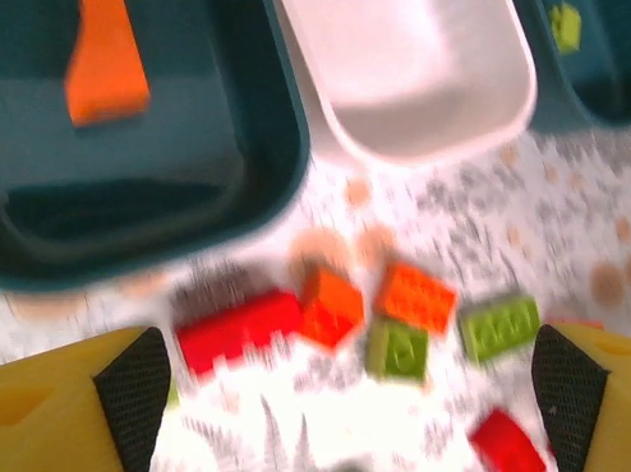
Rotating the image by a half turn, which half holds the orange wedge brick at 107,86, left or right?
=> right
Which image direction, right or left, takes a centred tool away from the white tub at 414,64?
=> left
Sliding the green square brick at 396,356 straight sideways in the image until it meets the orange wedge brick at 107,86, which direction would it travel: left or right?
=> left
